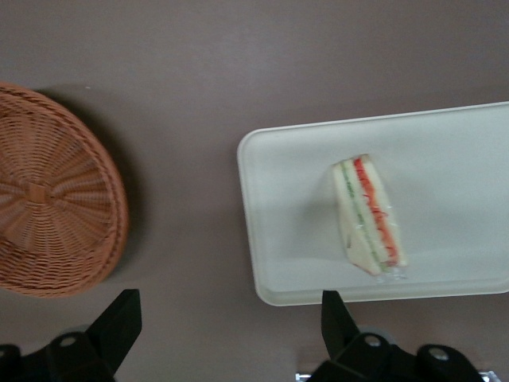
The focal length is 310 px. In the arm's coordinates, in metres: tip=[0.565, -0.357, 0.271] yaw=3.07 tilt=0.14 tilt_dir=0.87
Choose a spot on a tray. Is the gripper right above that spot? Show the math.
Tray: pixel (441, 161)
Where the gripper would land: (262, 179)
Offset right in the image ≈ 0.229 m
Offset up in the image ≈ 0.026 m
Image right, in the arm's axes = (cos(yaw), sin(yaw)) = (cos(3.07), sin(3.07)) = (-0.997, 0.072)
Image up, in the arm's axes = (-sin(yaw), cos(yaw)) = (-0.072, -0.997)
Move = offset right · image right + offset up · image up = 0.229 · (-0.997, 0.072) + 0.026 · (-0.072, -0.997) = (-0.230, -0.009) m
Goal = tip + move = (0.565, -0.357) + (-0.230, -0.009) = (0.335, -0.366) m
Length of the move = √((-0.230)² + (-0.009)²) = 0.230 m
Lined up (within 0.02 m)? 0.230 ≥ 0.02, so no
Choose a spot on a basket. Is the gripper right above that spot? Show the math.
Basket: pixel (64, 219)
Where the gripper would land: (262, 179)
Offset right in the image ≈ -0.286 m
Offset up in the image ≈ -0.057 m
Image right, in the arm's axes = (cos(yaw), sin(yaw)) = (cos(3.07), sin(3.07)) = (-0.997, 0.072)
Image up, in the arm's axes = (-sin(yaw), cos(yaw)) = (-0.072, -0.997)
Move = offset right · image right + offset up · image up = -0.286 · (-0.997, 0.072) + (-0.057) · (-0.072, -0.997) = (0.289, 0.036) m
Goal = tip + move = (0.565, -0.357) + (0.289, 0.036) = (0.854, -0.321) m
Length of the move = √(0.289² + 0.036²) = 0.291 m
Lined up (within 0.02 m)? 0.291 ≥ 0.02, so no
